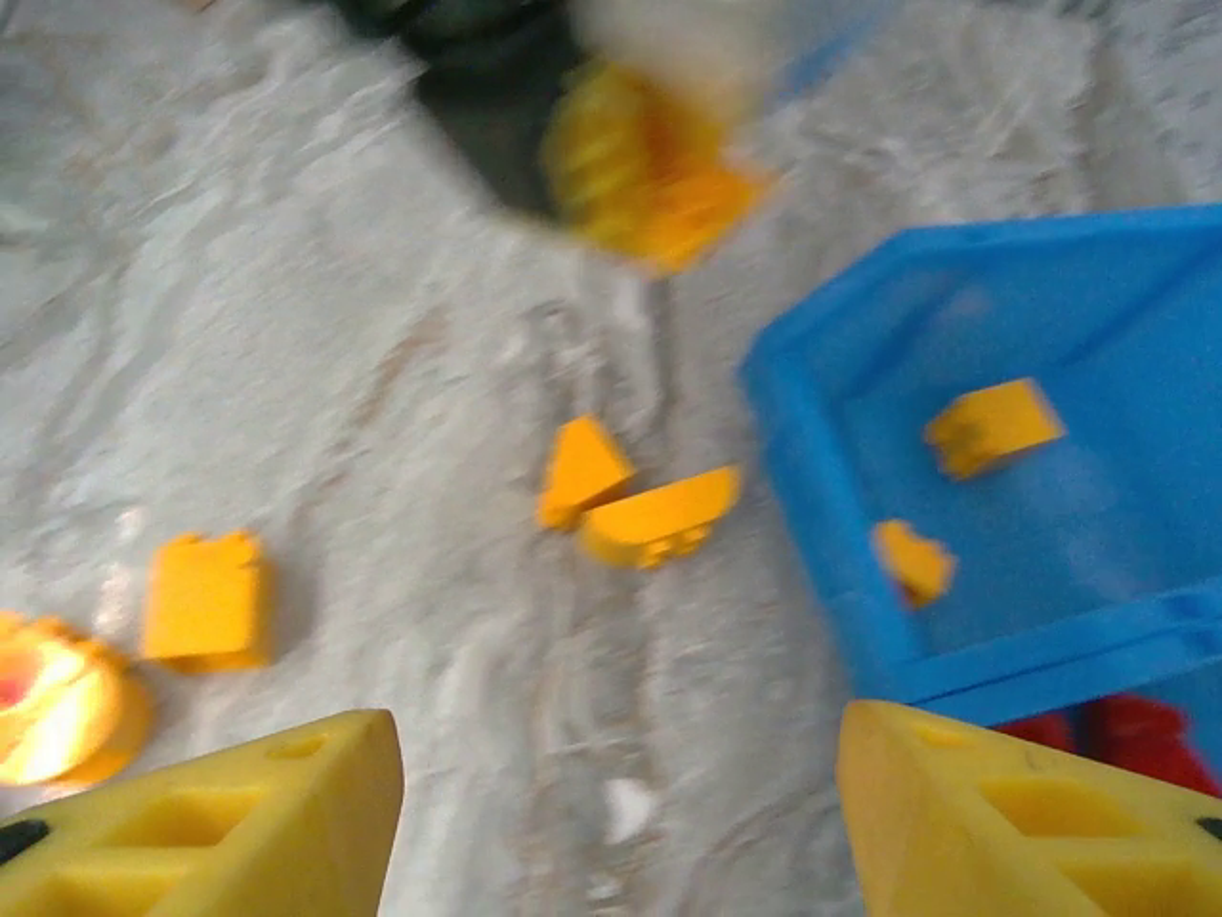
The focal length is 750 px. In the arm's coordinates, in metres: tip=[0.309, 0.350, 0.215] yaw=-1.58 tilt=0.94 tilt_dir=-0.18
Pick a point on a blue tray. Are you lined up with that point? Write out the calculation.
Blue tray: at (1083, 597)
Where the gripper would land if lowered straight down: (499, 813)
Gap right in the picture ≈ 0.260 m
Gap up in the picture ≈ 0.087 m
Picture right, in the arm's axes = (cos(yaw), sin(yaw)) = (cos(-1.58), sin(-1.58)) = (-0.009, -1.000)
Picture up, in the arm's axes = (-sin(yaw), cos(yaw)) = (1.000, -0.009)
Move = gap right × picture right + gap up × picture up = 0.260 × (-0.009, -1.000) + 0.087 × (1.000, -0.009) = (0.085, -0.261) m
Target = tip + move = (0.309, 0.350) + (0.085, -0.261) = (0.394, 0.089) m
Distance to move = √(0.085² + (-0.261)²) = 0.274 m
Lined up (within 0.02 m)? 0.274 ≥ 0.02, so no
